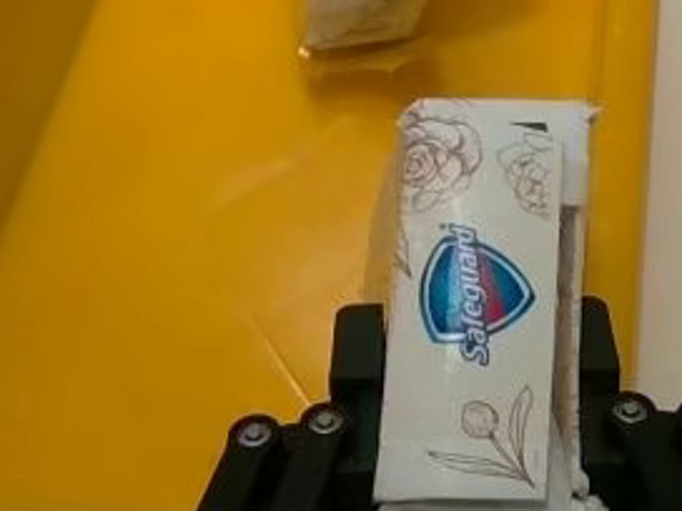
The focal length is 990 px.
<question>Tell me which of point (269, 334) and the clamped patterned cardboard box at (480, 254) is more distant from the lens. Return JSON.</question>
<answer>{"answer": "point (269, 334)"}</answer>
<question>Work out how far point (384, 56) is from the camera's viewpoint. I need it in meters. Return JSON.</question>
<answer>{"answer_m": 0.30}</answer>
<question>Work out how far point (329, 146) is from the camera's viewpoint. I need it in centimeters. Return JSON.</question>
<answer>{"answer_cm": 29}</answer>
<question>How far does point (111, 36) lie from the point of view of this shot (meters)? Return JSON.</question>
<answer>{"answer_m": 0.32}</answer>
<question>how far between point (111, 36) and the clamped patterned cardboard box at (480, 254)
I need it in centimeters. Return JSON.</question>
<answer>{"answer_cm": 20}</answer>
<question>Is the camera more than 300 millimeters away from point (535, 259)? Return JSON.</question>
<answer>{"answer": false}</answer>
